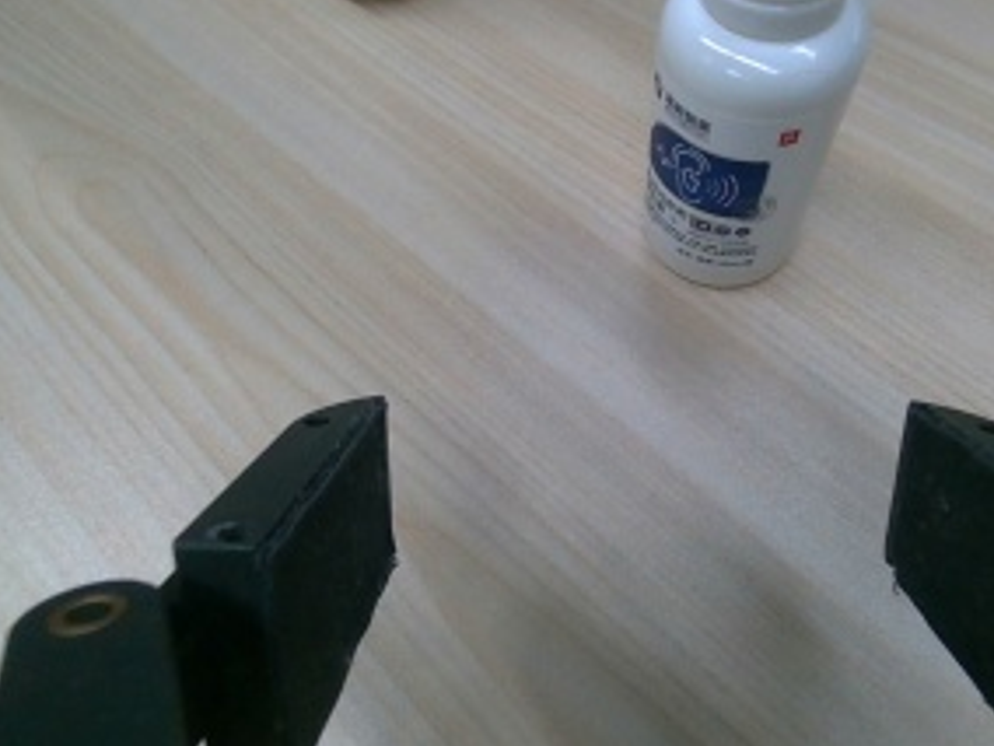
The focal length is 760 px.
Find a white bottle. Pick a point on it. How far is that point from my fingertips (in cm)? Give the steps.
Where the fingertips would meet: pixel (626, 432), depth ≈ 11.2 cm
White bottle: pixel (761, 57), depth ≈ 10.3 cm
Ahead = object depth - fingertip depth = 10.3 - 11.2 = -0.9 cm
Right of the fingertips ≈ 1.8 cm
Down from the fingertips ≈ -5.2 cm
Straight-line distance = √(ahead² + right² + down²) = √((-0.9)² + 1.8² + (-5.2)²) = 5.6 cm
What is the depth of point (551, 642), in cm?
12.1
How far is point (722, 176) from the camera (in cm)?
12.0
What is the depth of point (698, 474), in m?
0.132
